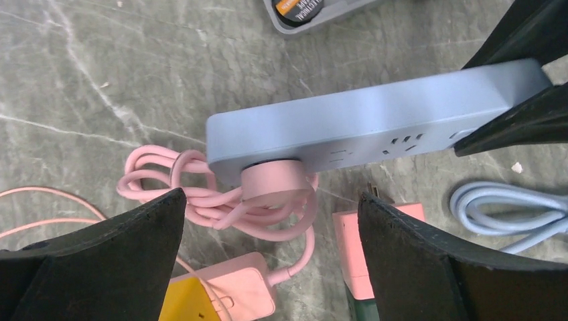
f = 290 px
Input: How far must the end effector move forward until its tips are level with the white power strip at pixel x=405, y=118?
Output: 1.9 cm
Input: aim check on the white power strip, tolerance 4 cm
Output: no
